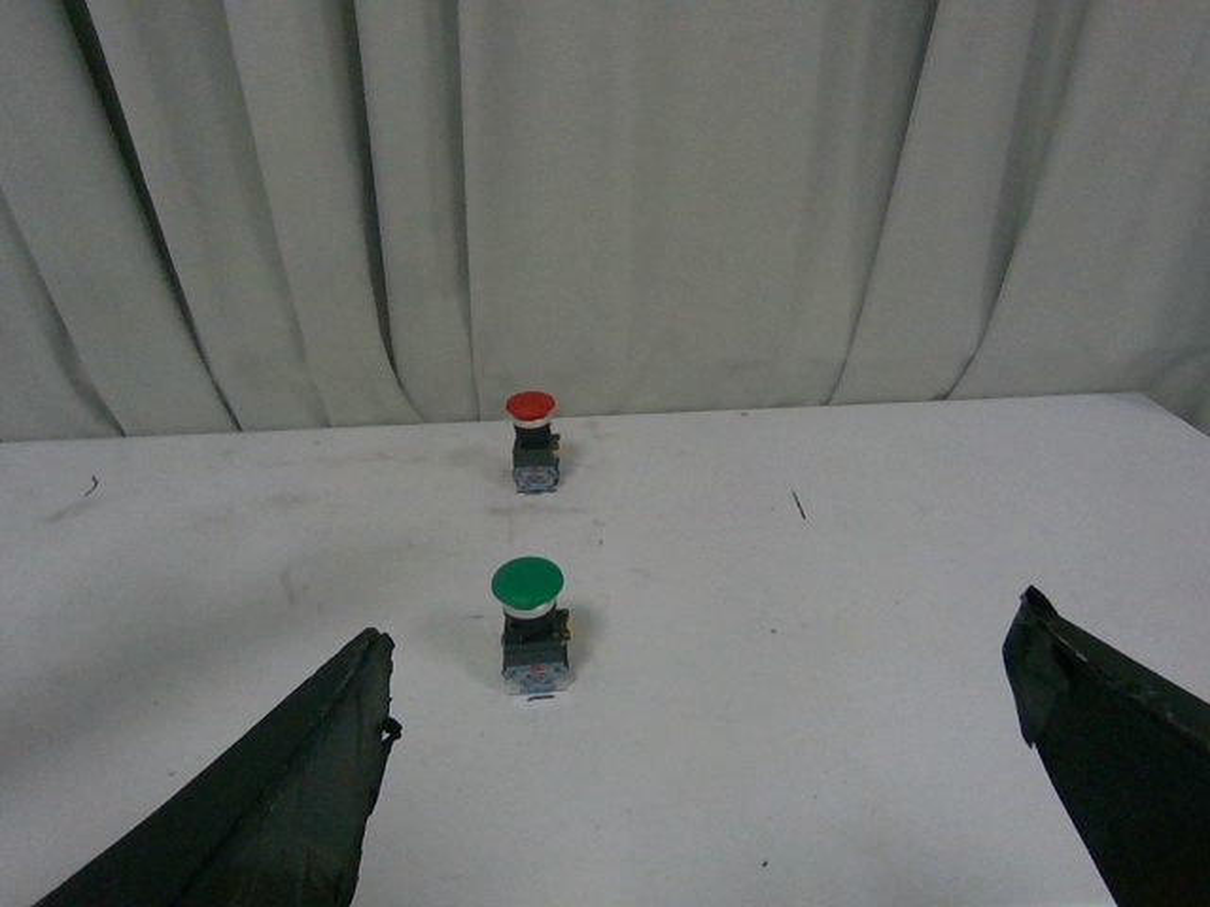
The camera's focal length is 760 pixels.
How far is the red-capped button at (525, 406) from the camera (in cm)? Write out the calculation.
Real span: about 3.6 cm
Edge pixels: (507, 406), (554, 406)
Span in the image = 554 - 507 = 47 px
Distance = focal length * real span / span in the image = 760 * 3.6 / 47 = 58.2 cm
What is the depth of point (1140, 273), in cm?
65.1
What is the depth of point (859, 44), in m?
0.544
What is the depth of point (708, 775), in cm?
38.0
